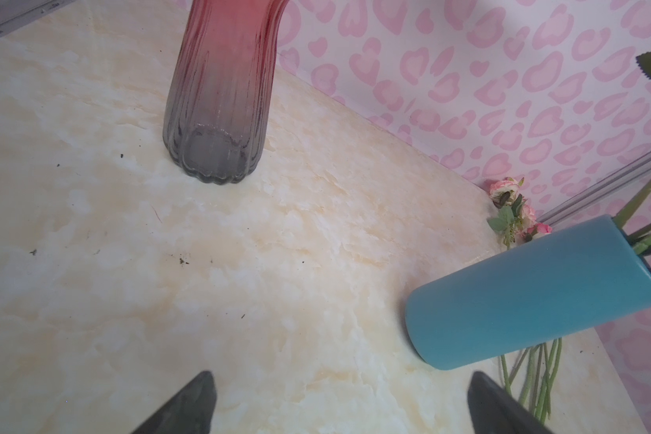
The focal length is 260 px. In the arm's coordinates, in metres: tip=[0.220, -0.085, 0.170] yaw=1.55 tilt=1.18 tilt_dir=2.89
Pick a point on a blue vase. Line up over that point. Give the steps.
Blue vase: pixel (573, 279)
Spot straight below the gripper: (230, 425)
Offset right in the image ≈ 0.200 m
Offset up in the image ≈ 0.083 m
Image right, in the arm's axes = (cos(yaw), sin(yaw)) = (cos(1.55), sin(1.55)) = (0.021, 1.000)
Image up, in the arm's axes = (-sin(yaw), cos(yaw)) = (-1.000, 0.021)
Move = offset right × image right + offset up × image up = 0.200 × (0.021, 1.000) + 0.083 × (-1.000, 0.021) = (-0.079, 0.202) m
Target = tip + move = (0.220, -0.085) + (-0.079, 0.202) = (0.141, 0.117) m
Length of the move = √((-0.079)² + 0.202²) = 0.217 m
Lined up before the move (within 0.02 m)? 0.217 ≥ 0.02, so no
